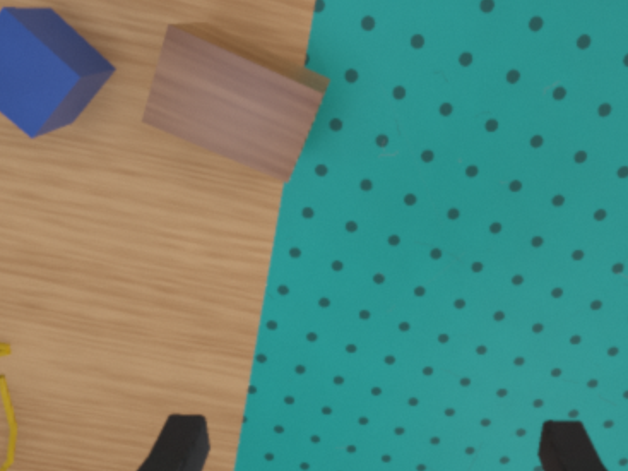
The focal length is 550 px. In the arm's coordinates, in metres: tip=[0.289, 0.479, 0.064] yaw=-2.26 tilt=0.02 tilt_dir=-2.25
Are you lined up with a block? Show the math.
Block: pixel (233, 98)
Going straight down, the gripper lands at: (367, 233)
Gap right in the image ≈ -0.046 m
Gap up in the image ≈ 0.067 m
Image right, in the arm's axes = (cos(yaw), sin(yaw)) = (cos(-2.26), sin(-2.26)) = (-0.636, -0.772)
Image up, in the arm's axes = (-sin(yaw), cos(yaw)) = (0.772, -0.636)
Move = gap right × image right + gap up × image up = -0.046 × (-0.636, -0.772) + 0.067 × (0.772, -0.636) = (0.081, -0.007) m
New position = tip + move = (0.289, 0.479) + (0.081, -0.007) = (0.370, 0.472) m
Length of the move = √(0.081² + (-0.007)²) = 0.081 m
Lined up (within 0.02 m)? 0.081 ≥ 0.02, so no
